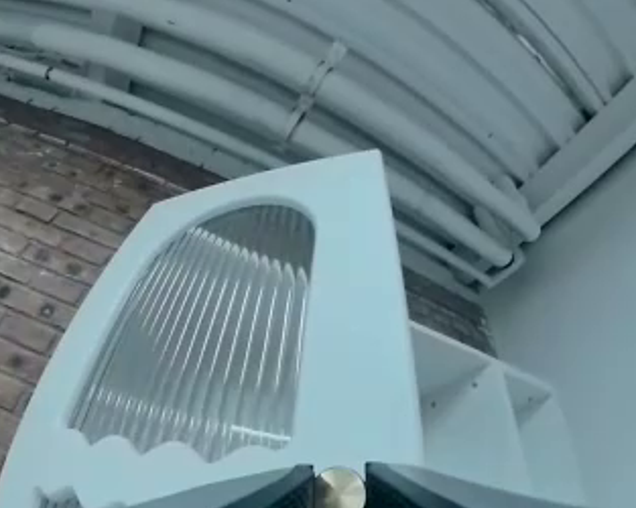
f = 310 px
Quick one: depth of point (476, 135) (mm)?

1237mm.

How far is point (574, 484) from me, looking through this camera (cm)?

44.8cm.

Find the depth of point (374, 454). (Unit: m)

0.112m.

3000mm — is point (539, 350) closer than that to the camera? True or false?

True.

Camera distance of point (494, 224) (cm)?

127.9cm.

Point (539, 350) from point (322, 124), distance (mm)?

1184mm.

